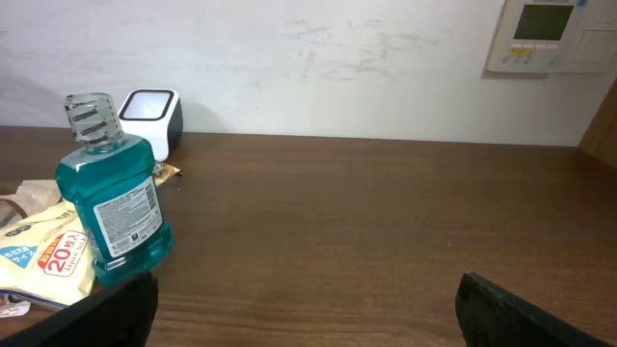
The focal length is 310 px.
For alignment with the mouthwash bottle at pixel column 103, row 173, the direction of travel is left.
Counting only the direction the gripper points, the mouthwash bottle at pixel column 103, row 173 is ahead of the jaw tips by 0.151m.
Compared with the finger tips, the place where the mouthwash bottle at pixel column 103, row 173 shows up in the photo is higher.
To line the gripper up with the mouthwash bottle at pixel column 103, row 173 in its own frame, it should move 0.161m left and 0.032m down.
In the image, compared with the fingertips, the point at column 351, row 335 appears lower.
